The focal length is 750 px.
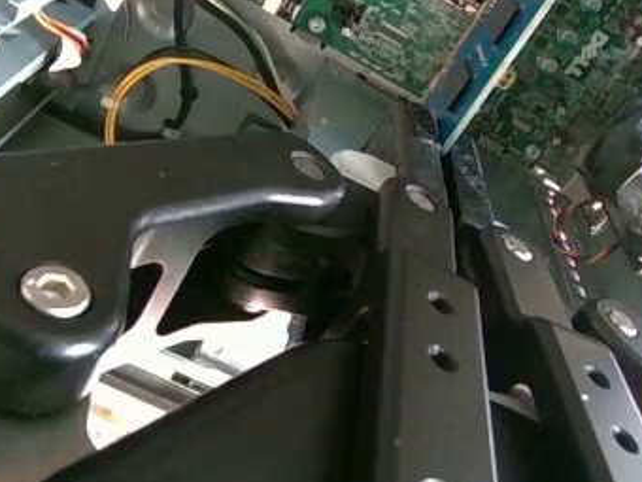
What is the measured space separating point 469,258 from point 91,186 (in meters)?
0.063

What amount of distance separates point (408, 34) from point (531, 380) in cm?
29.4

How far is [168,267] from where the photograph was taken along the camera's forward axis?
10.0 cm

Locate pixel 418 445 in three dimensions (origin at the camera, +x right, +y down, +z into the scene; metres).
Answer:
(0.009, 0.020, 0.073)

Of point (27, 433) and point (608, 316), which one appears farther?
point (608, 316)

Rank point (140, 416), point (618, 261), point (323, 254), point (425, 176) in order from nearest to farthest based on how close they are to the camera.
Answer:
point (323, 254) < point (425, 176) < point (140, 416) < point (618, 261)

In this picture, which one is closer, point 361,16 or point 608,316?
point 608,316

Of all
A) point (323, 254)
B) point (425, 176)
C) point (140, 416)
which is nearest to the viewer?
point (323, 254)

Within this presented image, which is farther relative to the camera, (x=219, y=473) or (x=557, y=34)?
(x=557, y=34)

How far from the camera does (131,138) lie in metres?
0.417

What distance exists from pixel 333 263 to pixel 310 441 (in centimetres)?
4.4

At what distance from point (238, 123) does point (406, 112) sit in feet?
0.843

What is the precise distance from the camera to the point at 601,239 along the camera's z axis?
343mm

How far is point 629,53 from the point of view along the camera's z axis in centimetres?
35.8

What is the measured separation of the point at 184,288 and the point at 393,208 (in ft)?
0.117

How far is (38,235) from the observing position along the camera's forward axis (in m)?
0.083

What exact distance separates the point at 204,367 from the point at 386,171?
0.174 meters

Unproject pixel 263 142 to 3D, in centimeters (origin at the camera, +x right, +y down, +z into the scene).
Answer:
(-0.9, -1.5, 11.7)

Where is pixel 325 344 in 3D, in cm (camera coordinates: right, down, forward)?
(0.1, 1.3, 9.2)

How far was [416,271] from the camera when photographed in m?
0.101

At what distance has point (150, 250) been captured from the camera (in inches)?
3.73

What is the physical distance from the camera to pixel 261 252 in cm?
11.3

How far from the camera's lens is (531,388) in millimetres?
97
